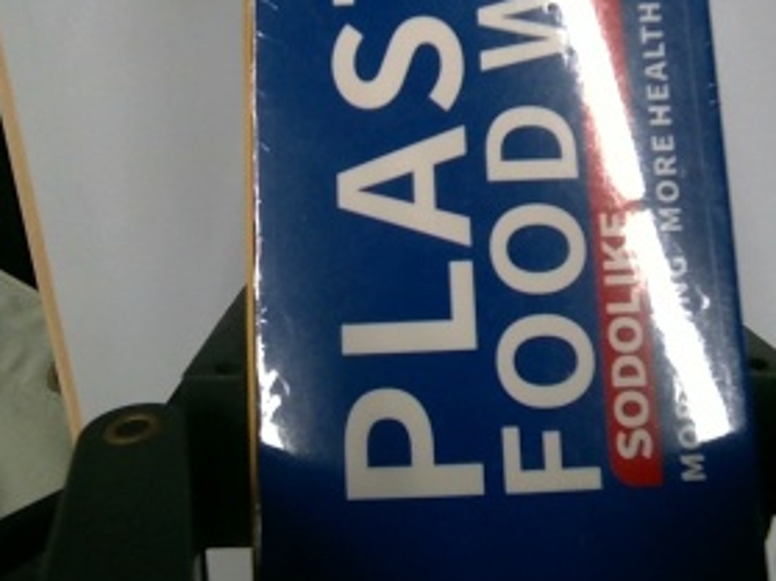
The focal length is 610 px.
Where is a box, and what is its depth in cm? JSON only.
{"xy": [488, 279], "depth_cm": 7.0}
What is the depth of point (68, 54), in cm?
25.4
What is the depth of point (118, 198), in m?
0.247
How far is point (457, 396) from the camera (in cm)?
6.8
